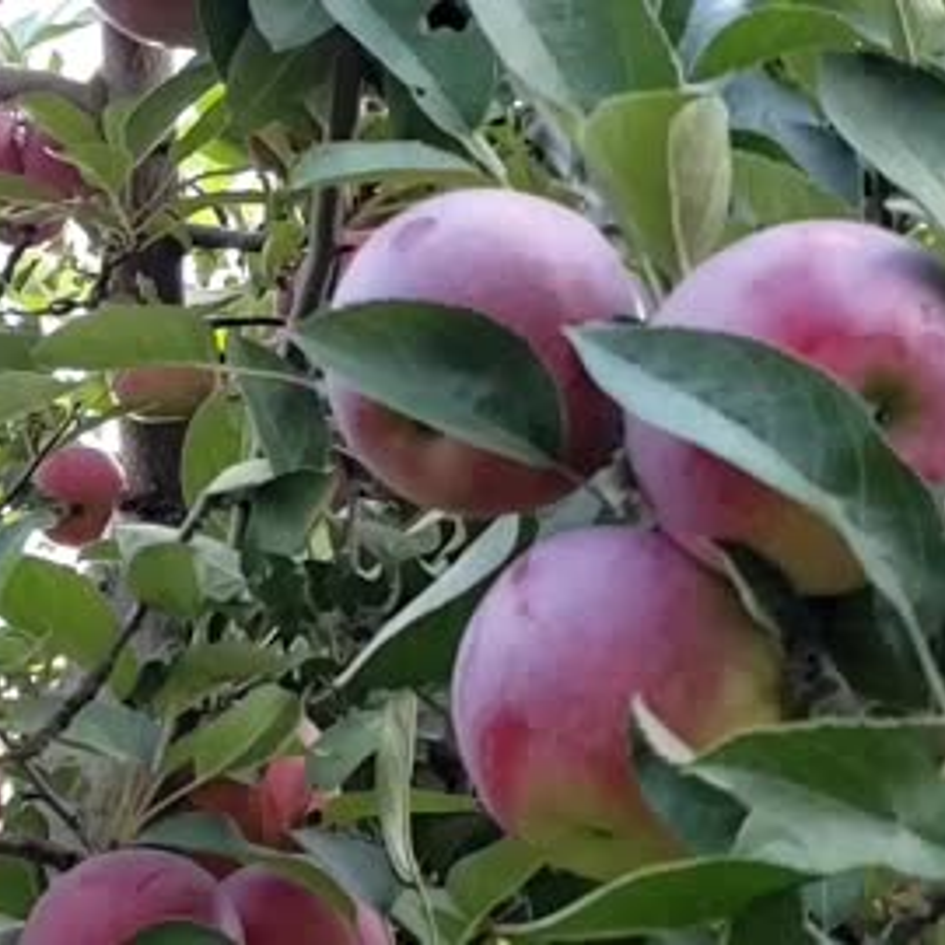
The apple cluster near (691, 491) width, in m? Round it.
~0.13 m
